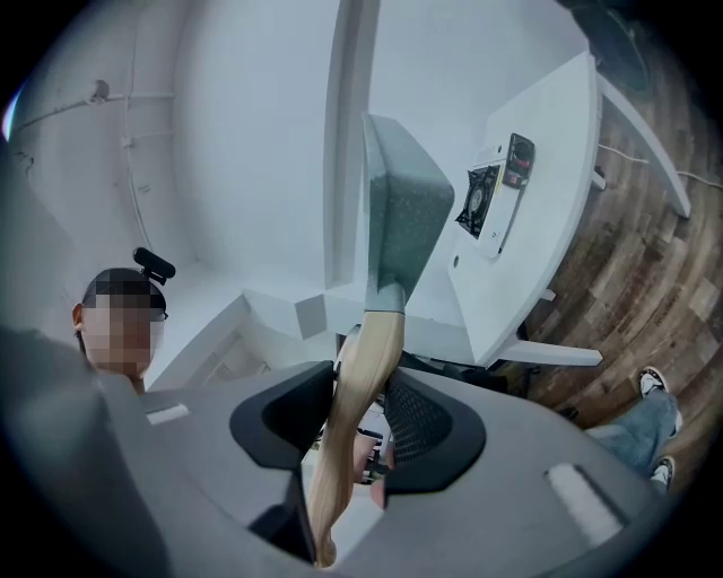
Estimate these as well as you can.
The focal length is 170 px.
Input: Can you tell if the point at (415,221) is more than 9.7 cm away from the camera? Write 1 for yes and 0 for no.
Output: 0
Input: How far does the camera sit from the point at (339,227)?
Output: 104.1 cm or so.
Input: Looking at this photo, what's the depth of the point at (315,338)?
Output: Roughly 163.3 cm.
